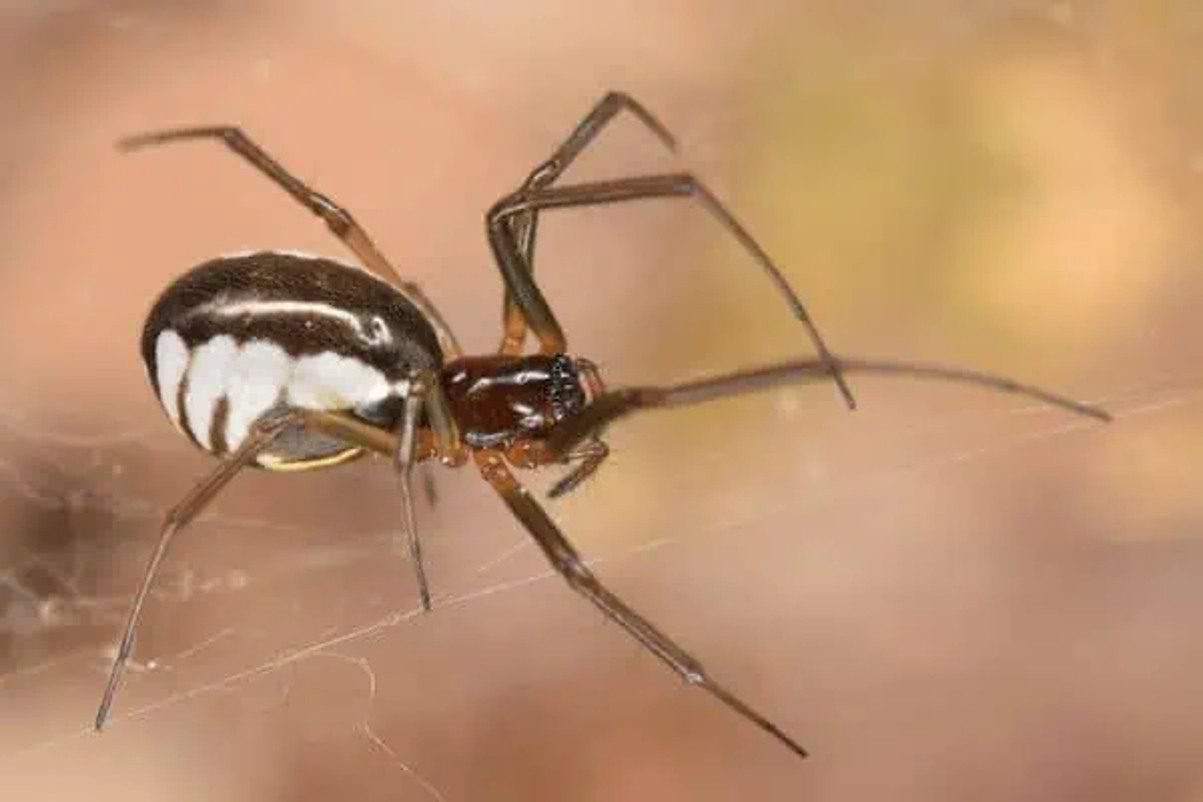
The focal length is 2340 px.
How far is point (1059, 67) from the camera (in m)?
0.035
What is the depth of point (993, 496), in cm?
3.2
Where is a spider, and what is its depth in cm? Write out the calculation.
Position in the image: (418, 381)
Edge pixels: (145, 357), (1099, 414)
Size in pixels = sqrt((1099 - 145)^2 + (414 - 357)^2) = 956 px
Actual size ≈ 1.1 cm
Distance = focal length * actual size / size in pixels = 2340 * 1.1 / 956 = 2.7 cm
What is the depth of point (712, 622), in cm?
3.1
